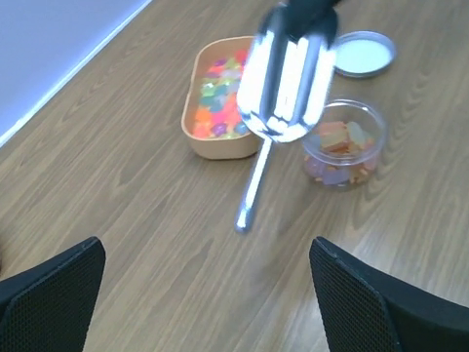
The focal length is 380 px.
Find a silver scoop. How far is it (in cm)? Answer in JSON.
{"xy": [289, 73], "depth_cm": 27.5}
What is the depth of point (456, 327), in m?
0.065
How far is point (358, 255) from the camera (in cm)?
36.9
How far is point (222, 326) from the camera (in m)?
0.360
